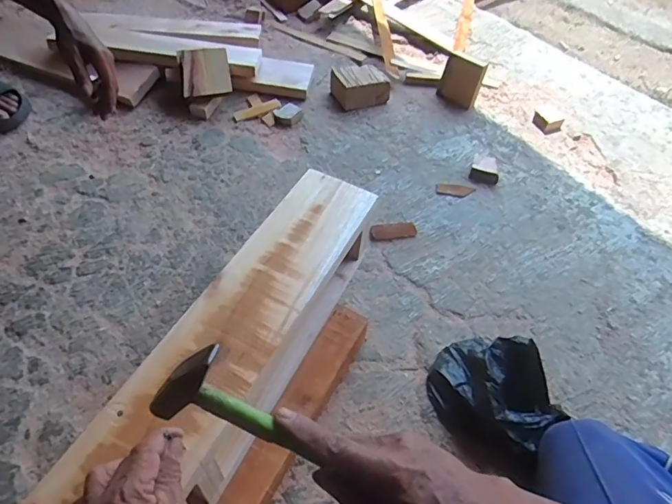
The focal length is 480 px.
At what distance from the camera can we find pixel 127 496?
35.2cm

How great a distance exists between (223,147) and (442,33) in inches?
29.07

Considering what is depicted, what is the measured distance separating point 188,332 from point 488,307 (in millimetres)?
515

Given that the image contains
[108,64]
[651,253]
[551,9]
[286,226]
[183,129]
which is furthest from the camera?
[551,9]

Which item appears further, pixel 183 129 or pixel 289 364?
pixel 183 129

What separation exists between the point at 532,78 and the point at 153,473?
1.265 metres

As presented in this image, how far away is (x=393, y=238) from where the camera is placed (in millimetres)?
891

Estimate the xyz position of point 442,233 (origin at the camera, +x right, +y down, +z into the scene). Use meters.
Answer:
(0.204, -0.035, 0.910)

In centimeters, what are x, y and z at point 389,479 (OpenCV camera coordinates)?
(3.6, 15.1, 31.5)

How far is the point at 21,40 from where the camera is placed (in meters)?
1.182

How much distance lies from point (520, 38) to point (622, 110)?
373 millimetres

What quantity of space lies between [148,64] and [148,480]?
994 millimetres

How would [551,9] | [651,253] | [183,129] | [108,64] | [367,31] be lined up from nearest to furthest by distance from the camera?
[108,64] → [651,253] → [183,129] → [367,31] → [551,9]

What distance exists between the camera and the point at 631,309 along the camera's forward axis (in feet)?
2.742

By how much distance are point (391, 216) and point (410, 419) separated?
1.309 feet

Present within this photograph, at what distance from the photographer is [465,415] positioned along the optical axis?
0.659m

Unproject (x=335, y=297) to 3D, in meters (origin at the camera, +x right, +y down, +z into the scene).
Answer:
(-0.001, 0.068, 0.705)

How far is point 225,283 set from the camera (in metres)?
0.559

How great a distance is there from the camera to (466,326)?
78.6cm

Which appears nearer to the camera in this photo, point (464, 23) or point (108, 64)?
point (108, 64)

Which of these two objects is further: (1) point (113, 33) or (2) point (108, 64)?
(1) point (113, 33)

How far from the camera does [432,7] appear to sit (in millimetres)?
1467

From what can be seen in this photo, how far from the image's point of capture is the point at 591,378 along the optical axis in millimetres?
740
